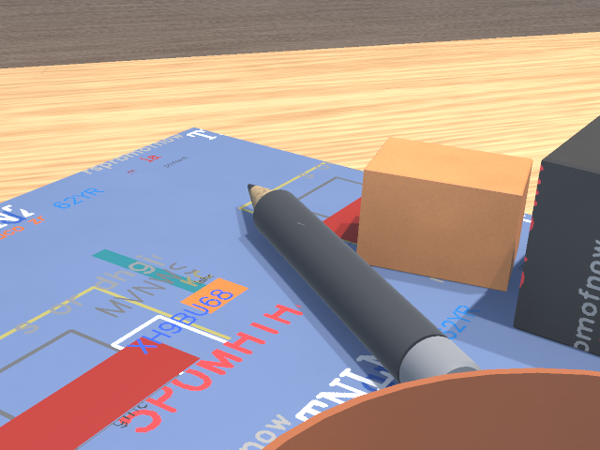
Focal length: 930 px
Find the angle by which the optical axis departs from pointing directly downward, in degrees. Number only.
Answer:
66
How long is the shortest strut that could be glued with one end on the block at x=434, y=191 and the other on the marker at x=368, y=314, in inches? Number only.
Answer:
0.3
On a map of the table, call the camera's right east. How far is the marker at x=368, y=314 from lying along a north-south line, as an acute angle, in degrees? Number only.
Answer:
25
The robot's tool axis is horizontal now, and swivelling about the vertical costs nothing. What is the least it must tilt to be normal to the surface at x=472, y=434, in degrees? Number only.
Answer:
1
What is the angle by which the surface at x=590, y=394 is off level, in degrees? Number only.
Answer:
89
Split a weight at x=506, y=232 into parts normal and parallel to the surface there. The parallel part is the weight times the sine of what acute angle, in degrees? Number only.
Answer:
90
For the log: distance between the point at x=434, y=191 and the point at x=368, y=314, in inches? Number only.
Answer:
2.3
